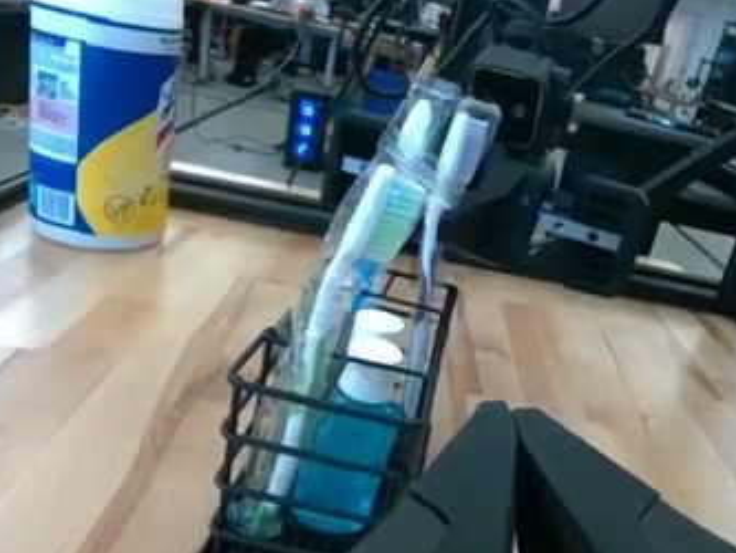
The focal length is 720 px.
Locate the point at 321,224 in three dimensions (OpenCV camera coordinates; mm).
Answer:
(-45, -53, 758)

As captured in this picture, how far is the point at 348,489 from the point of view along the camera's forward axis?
0.975 ft

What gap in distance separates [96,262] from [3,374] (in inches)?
7.15

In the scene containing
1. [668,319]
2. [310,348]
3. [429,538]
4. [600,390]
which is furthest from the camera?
[668,319]

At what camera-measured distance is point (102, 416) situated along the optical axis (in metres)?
0.41

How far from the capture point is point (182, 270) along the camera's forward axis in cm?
61.5

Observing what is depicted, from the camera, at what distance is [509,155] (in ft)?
1.35

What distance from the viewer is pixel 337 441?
291mm

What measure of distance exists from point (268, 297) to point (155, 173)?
0.15 meters

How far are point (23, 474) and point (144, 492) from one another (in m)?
0.06

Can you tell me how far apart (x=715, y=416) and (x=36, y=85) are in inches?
23.25

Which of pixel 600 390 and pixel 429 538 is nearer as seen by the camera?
pixel 429 538

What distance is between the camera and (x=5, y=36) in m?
3.83

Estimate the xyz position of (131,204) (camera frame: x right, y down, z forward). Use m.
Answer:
(-0.194, -0.059, 0.624)

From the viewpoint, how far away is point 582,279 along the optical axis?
426 millimetres

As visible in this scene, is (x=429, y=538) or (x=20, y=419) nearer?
(x=429, y=538)

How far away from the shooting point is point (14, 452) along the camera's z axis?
0.38 meters

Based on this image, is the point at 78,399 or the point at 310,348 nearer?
the point at 310,348

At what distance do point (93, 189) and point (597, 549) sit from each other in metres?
0.60

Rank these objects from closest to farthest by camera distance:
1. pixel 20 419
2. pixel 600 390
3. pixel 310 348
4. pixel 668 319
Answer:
1. pixel 310 348
2. pixel 20 419
3. pixel 600 390
4. pixel 668 319

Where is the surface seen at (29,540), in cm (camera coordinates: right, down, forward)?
(-14.7, 11.6, 32.4)

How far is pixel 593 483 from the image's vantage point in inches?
2.98

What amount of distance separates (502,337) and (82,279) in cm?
33.5
